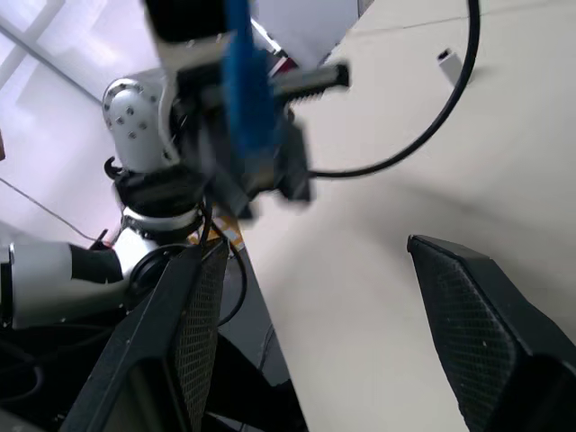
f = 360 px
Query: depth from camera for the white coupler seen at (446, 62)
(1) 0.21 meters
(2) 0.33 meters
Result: (2)
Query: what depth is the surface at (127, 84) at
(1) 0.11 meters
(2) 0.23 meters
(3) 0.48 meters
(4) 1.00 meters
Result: (2)
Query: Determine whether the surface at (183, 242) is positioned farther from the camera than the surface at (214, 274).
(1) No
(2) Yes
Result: (2)
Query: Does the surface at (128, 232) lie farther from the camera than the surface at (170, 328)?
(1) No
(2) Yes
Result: (2)
